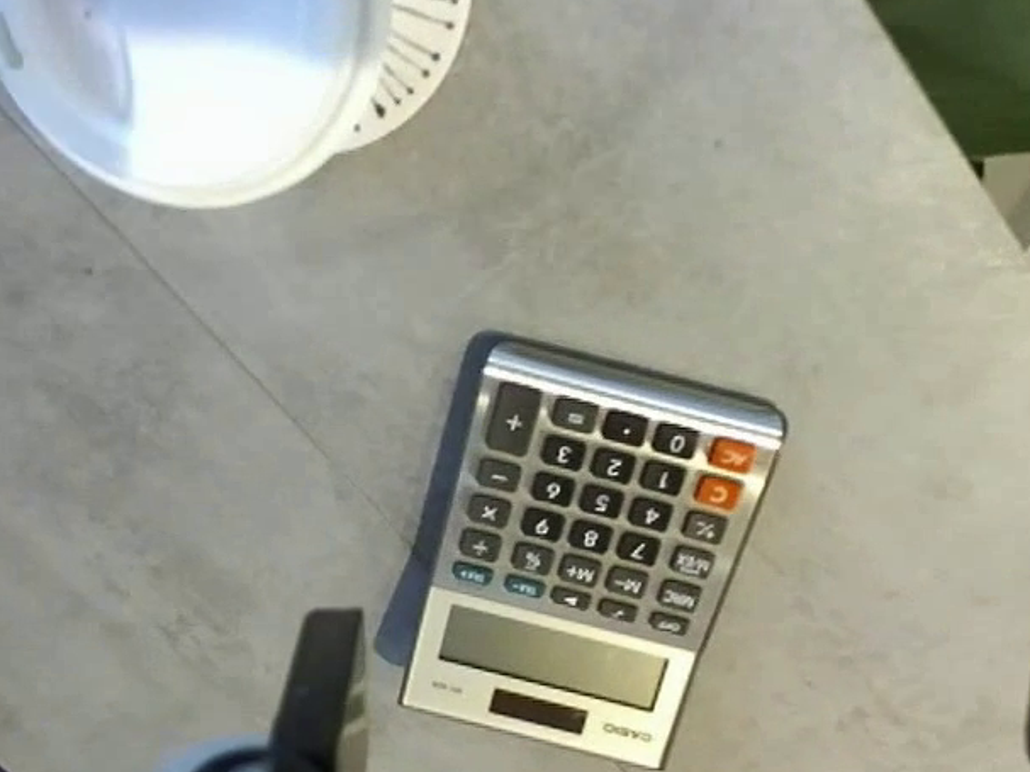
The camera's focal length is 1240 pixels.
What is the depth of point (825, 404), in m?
0.403
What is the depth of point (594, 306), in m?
0.396
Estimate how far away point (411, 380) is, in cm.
41.6
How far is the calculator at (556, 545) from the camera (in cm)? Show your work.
Actual size ~ 9.7 cm
Opposite edges: (449, 517), (724, 590)
Apparent size = sqrt((724 - 449)**2 + (590 - 517)**2) = 285 px
Distance = focal length * actual size / apparent size = 1240 * 9.7 / 285 = 42.2 cm
